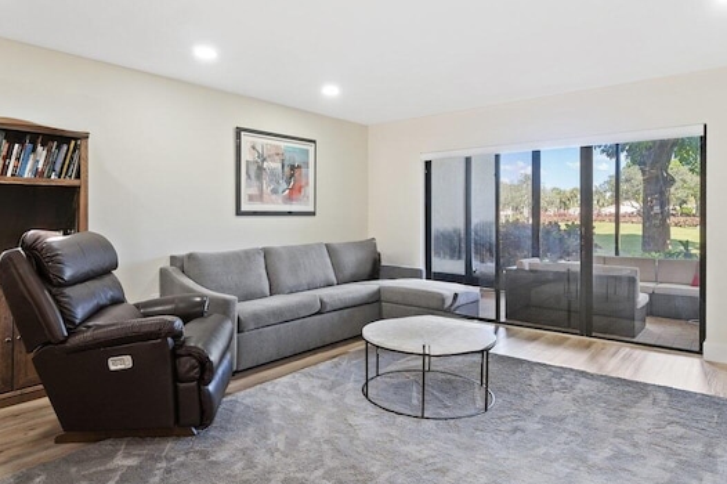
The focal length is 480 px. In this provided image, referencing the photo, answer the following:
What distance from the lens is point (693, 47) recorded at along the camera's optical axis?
3.57 metres

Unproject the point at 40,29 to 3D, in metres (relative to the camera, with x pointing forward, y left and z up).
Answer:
(3.02, 2.11, 1.39)

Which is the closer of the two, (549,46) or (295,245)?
(549,46)

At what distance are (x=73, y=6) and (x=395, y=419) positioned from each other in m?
3.06

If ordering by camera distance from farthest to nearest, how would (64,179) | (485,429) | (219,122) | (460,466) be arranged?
1. (219,122)
2. (64,179)
3. (485,429)
4. (460,466)

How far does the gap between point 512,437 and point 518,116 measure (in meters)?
3.54

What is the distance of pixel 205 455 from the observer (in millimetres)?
2368

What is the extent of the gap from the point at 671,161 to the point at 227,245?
4.18 metres

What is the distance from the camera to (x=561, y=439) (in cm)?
263

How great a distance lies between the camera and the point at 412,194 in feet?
19.7

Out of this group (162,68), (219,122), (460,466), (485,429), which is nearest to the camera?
(460,466)

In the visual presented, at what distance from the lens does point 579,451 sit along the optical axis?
8.19 feet

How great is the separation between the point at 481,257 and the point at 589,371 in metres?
1.99

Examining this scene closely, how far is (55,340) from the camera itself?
93.2 inches

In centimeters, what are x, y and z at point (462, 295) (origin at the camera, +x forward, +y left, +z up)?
(484, -98, -53)

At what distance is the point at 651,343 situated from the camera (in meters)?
4.55

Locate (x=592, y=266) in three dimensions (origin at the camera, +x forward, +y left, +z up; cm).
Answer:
(484, -225, -24)

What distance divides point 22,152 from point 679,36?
446 centimetres

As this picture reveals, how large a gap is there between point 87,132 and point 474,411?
11.0ft

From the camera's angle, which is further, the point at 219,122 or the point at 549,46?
the point at 219,122

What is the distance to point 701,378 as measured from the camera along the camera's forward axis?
12.1 ft

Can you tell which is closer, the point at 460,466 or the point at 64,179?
the point at 460,466

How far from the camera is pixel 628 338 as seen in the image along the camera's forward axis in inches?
184
